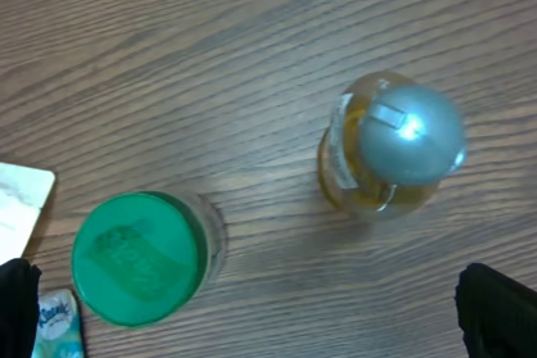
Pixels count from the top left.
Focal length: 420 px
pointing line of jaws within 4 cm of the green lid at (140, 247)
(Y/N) N
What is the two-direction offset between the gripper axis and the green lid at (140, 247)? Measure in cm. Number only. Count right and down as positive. -5.8, 6.6
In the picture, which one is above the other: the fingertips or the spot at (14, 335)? the fingertips
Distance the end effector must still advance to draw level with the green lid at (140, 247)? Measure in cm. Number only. 9.0
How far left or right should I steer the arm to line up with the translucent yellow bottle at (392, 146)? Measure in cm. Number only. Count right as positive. 3.9
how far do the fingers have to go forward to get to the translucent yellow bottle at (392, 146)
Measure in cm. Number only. 3.8
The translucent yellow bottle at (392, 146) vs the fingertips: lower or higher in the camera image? higher
